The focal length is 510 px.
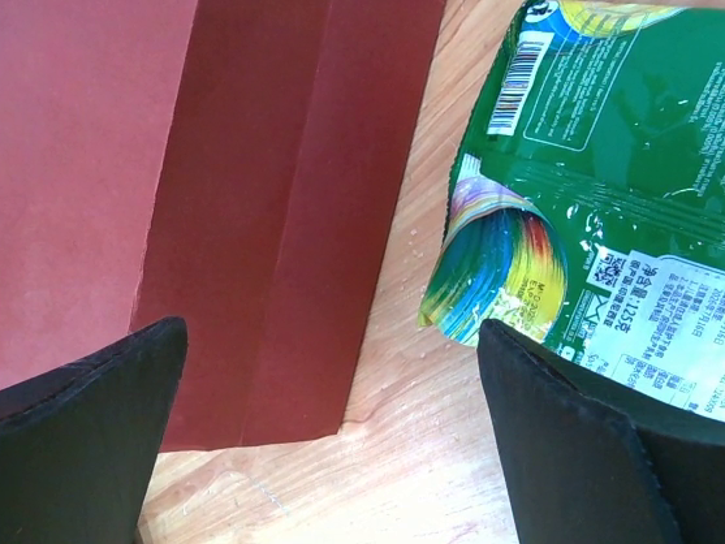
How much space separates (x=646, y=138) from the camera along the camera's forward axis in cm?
14.9

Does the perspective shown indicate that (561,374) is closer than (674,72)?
Yes

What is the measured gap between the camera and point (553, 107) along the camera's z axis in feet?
0.539

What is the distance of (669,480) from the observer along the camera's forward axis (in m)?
0.062

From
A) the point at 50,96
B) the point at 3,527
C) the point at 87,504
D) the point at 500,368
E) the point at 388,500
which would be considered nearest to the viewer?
the point at 3,527

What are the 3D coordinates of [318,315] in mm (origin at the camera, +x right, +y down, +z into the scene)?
(-20, 20, 229)

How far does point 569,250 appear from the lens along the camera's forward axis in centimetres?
16.0

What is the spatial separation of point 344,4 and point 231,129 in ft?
0.215

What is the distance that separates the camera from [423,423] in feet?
0.767

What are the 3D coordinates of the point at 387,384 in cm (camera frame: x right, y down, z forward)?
(1.2, 5.4, 24.6)

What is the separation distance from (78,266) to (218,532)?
232mm

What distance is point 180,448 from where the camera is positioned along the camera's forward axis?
0.206 meters

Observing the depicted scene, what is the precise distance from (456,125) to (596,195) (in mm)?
83

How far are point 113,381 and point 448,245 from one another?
0.415 ft

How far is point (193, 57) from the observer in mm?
156

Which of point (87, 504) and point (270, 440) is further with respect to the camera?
point (270, 440)

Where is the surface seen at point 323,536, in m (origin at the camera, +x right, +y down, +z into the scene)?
(-0.021, 0.144, 0.274)

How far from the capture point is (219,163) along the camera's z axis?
0.572 ft

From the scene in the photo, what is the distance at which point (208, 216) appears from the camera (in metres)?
0.179

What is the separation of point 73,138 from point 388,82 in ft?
0.410

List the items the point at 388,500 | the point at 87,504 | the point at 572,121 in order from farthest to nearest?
the point at 388,500, the point at 572,121, the point at 87,504

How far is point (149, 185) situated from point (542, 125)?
13.1 cm

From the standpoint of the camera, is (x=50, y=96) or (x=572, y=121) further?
(x=50, y=96)
